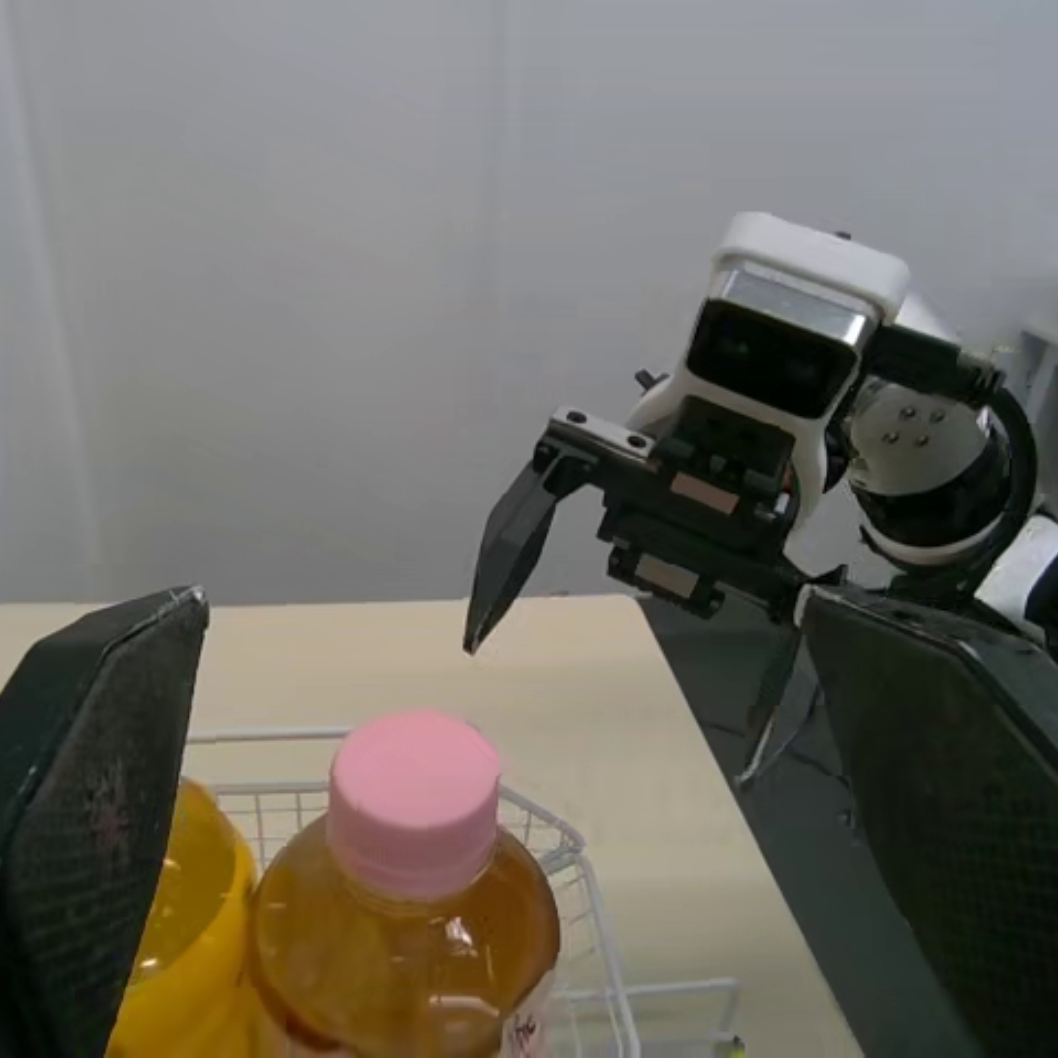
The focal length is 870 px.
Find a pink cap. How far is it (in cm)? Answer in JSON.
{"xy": [411, 779], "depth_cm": 15.7}
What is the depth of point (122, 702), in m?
0.07
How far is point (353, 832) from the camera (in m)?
0.16
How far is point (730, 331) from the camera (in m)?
0.21
